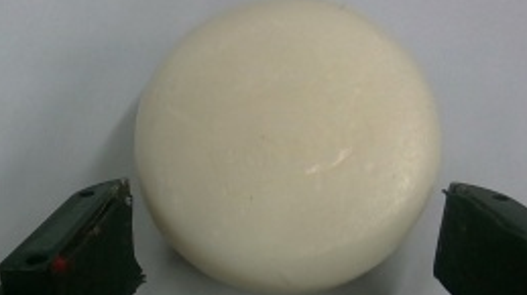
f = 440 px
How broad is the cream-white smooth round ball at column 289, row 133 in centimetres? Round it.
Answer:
About 6 centimeters
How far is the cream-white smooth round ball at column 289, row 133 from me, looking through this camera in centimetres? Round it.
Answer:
About 9 centimeters
